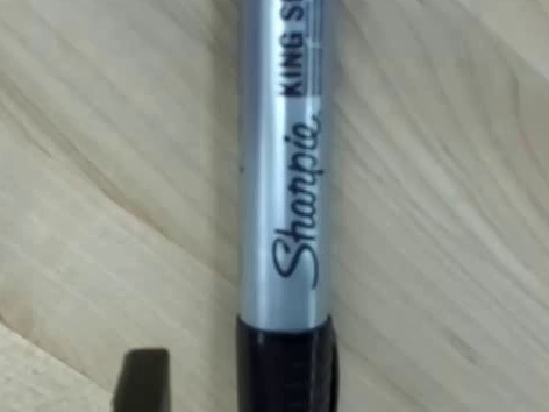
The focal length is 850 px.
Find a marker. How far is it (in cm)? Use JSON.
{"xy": [286, 333], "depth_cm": 19.7}
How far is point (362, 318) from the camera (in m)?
0.219
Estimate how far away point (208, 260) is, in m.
0.212
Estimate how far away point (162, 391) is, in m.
0.140
